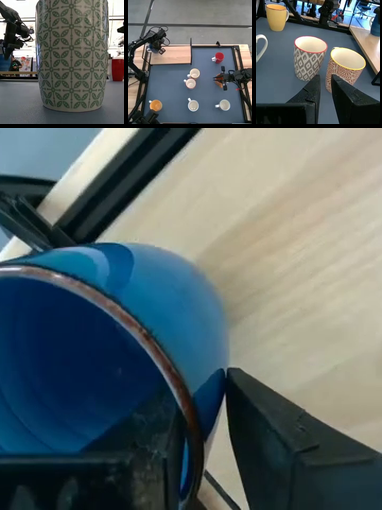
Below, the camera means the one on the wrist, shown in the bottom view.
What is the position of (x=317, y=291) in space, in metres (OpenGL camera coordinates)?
(0.063, 0.014, -0.177)

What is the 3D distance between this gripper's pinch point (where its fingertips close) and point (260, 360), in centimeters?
9.3

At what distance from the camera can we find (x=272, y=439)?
0.067 m

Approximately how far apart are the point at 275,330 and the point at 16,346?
0.420 feet

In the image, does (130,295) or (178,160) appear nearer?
(130,295)

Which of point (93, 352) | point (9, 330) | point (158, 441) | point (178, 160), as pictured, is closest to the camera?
point (158, 441)

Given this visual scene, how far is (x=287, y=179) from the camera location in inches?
6.48

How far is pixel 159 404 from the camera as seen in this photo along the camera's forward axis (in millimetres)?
78

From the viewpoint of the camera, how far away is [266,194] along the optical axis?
0.169 m

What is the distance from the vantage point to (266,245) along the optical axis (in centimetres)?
17.6

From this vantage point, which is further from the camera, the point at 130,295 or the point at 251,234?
the point at 251,234

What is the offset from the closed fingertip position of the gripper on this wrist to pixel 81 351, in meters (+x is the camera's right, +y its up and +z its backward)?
(-0.052, 0.006, -0.037)

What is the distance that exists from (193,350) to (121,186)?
0.136 meters

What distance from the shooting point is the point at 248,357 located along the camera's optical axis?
0.198 meters

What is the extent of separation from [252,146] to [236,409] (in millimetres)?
130

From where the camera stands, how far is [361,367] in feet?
0.599

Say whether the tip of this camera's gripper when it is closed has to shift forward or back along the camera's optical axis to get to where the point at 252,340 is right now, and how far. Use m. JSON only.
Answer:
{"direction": "forward", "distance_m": 0.084}

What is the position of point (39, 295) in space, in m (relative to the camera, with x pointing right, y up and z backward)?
(-0.056, 0.008, -0.124)

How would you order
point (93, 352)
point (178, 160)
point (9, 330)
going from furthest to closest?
point (178, 160), point (93, 352), point (9, 330)

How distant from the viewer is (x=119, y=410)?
0.480 ft

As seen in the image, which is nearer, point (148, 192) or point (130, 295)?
point (130, 295)

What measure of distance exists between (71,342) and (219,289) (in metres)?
0.085

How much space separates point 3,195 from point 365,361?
0.229m

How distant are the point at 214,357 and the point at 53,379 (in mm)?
71

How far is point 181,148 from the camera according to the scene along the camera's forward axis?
0.577ft

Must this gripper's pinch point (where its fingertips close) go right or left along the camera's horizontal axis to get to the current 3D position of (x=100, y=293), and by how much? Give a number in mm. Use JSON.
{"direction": "left", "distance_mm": 25}

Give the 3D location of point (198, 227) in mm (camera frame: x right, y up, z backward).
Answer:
(4, 48, -182)
